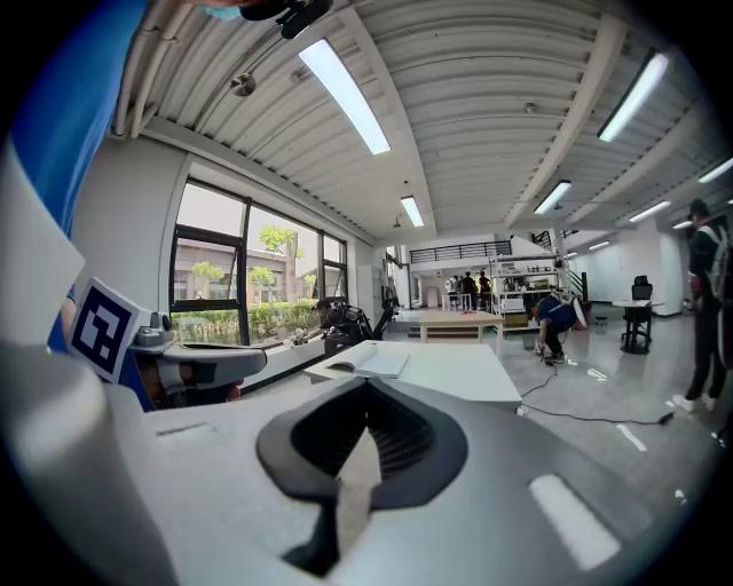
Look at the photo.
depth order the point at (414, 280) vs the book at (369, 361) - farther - The point at (414, 280).
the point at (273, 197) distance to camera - 2.19 m.
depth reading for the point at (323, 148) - 1.72 m.
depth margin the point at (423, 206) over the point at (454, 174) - 1.04 m.
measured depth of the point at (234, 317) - 1.97 m.
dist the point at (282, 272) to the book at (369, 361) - 2.55 m.
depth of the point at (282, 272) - 2.75 m.
